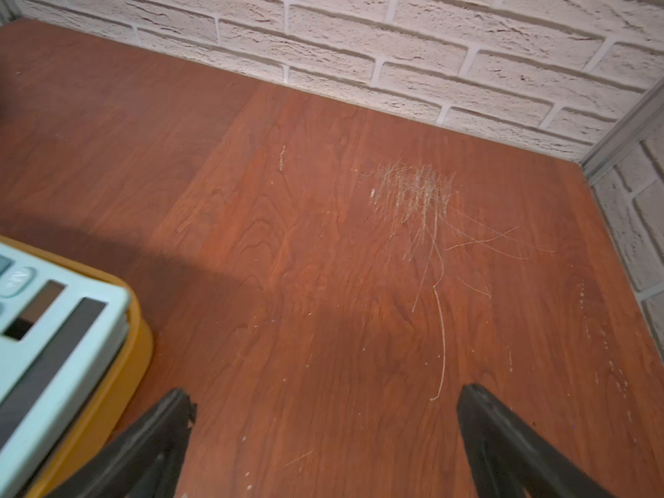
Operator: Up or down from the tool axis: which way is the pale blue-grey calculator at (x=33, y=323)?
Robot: Down.
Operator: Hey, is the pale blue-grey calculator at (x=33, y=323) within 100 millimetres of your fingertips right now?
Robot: No.
